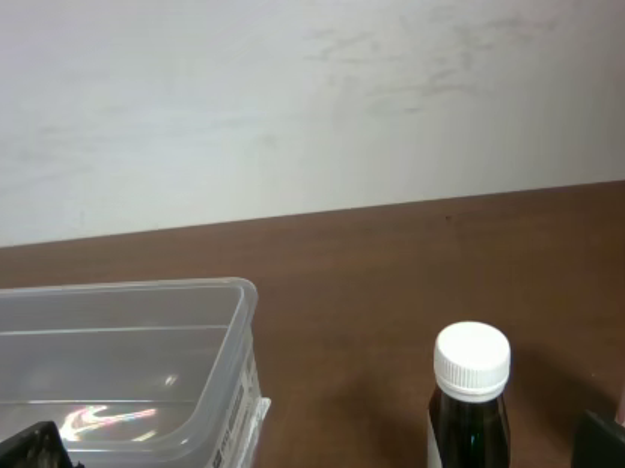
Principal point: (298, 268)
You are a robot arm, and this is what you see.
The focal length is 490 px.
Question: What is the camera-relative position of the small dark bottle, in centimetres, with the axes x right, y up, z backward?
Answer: [7.1, -6.9, -20.4]

